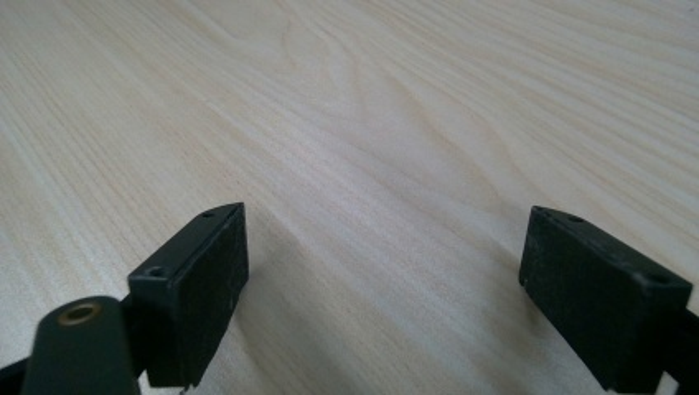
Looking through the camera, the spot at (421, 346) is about 9.5 cm away.
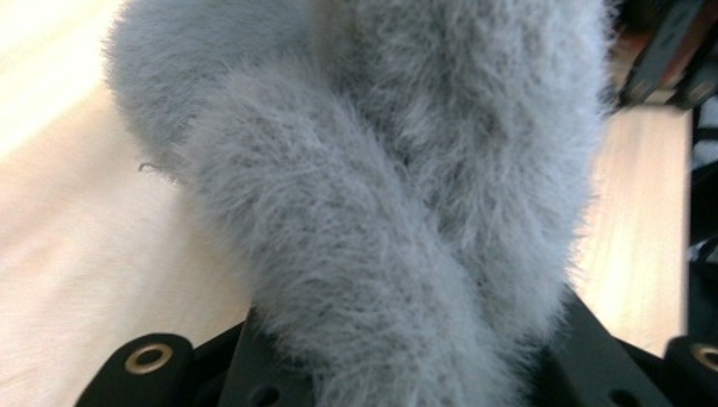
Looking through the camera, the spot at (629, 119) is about 24.1 cm away.
